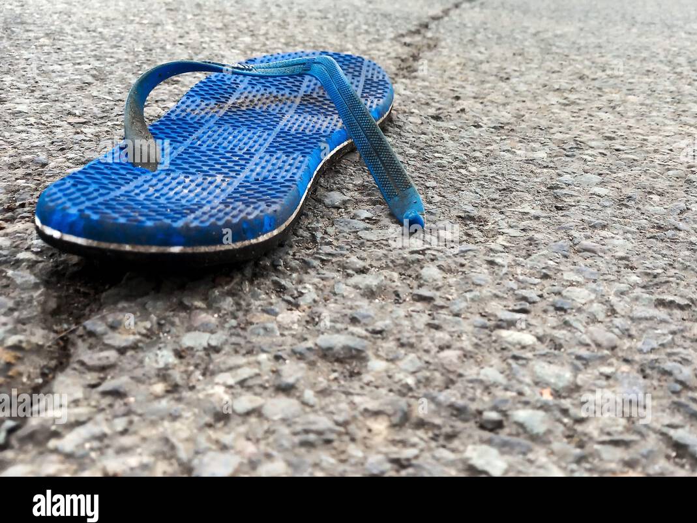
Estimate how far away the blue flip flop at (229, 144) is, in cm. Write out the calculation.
Opposite edges: (33, 222), (419, 192)
Real span ≈ 16.5 cm
Span in pixels = √((419 - 33)² + (222 - 192)²) = 387 px
Focal length ≈ 1310 px
Distance from the camera = focal length · real span / span in pixels = 1310 · 16.5 / 387 = 55.9 cm
